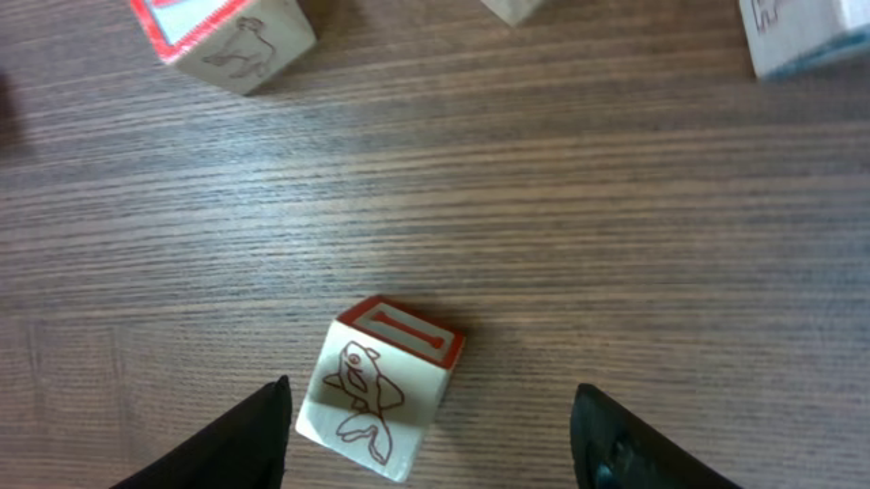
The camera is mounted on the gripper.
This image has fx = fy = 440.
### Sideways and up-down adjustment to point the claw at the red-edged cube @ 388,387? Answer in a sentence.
Aiming the tool tip at the red-edged cube @ 388,387 without moving forward requires 9 mm to the left and 1 mm up.

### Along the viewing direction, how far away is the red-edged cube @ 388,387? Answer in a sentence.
In this image, the depth of the red-edged cube @ 388,387 is roughly 98 mm.

